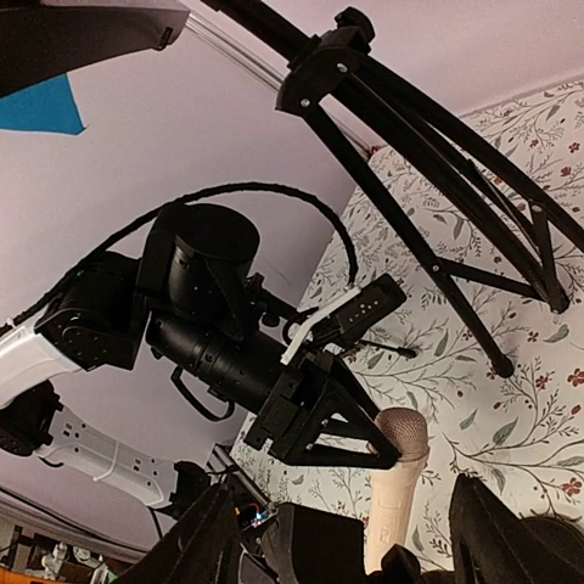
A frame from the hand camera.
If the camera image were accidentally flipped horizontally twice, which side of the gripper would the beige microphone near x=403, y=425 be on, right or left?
right
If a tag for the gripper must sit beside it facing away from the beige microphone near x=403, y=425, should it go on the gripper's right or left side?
left
